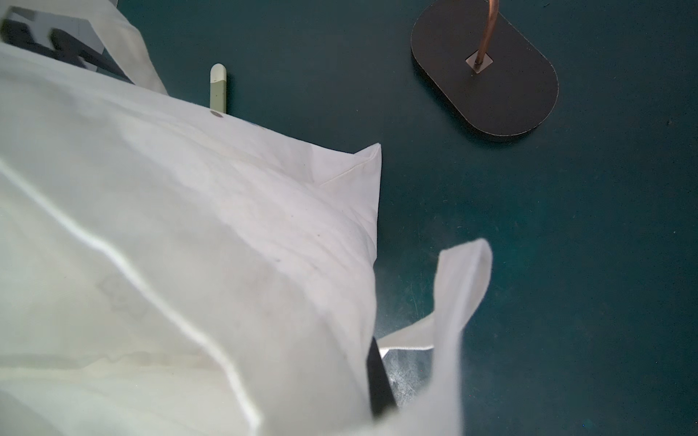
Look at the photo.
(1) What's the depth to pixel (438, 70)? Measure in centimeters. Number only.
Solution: 34.1
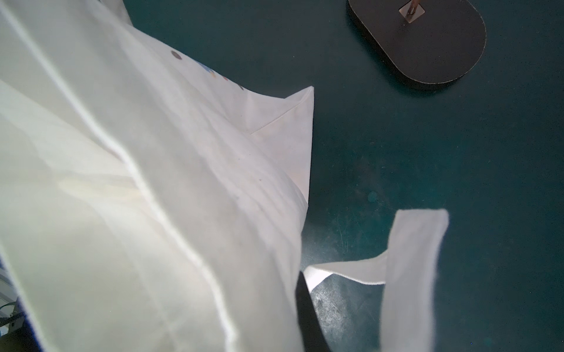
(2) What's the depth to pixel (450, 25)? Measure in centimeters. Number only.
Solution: 26.9
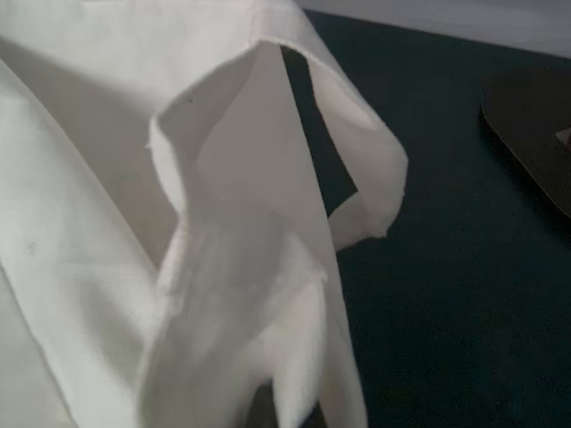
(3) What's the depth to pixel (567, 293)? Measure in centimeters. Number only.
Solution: 39.3
